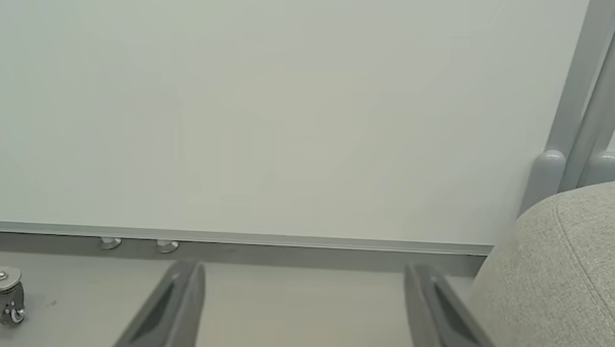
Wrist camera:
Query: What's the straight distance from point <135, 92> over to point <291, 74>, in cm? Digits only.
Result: 20.5
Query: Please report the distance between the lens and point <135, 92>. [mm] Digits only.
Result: 659
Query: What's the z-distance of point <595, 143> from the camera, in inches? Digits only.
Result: 25.7
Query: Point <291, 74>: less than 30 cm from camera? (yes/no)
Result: No.
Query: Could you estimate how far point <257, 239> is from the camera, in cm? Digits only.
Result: 76.5
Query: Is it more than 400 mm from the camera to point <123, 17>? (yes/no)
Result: Yes.
